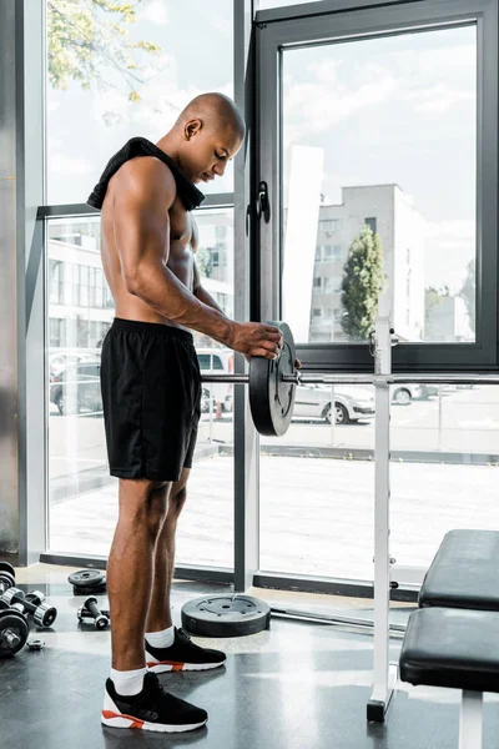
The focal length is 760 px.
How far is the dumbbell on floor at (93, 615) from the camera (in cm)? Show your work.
Edge pixels: (95, 597), (95, 628)
Physical size: about 10.3 cm
Size in pixels = 628 - 597 = 31 px
Depth = focal length * physical size / size in pixels = 760 * 10.3 / 31 = 252.5 cm
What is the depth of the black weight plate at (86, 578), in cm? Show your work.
Edge pixels: (67, 577), (105, 577)
Physical size: about 13.6 cm
Size in pixels = 105 - 67 = 38 px
Depth = focal length * physical size / size in pixels = 760 * 13.6 / 38 = 272.0 cm
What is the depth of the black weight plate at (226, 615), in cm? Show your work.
Edge pixels: (180, 619), (270, 613)
Physical size: about 28.4 cm
Size in pixels = sqrt((270 - 180)^2 + (619 - 613)^2) = 90 px
Depth = focal length * physical size / size in pixels = 760 * 28.4 / 90 = 239.8 cm
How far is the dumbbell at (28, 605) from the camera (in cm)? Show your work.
Edge pixels: (7, 588), (55, 620)
Physical size: about 18.3 cm
Size in pixels = sqrt((55 - 7)^2 + (620 - 588)^2) = 58 px
Depth = focal length * physical size / size in pixels = 760 * 18.3 / 58 = 239.8 cm
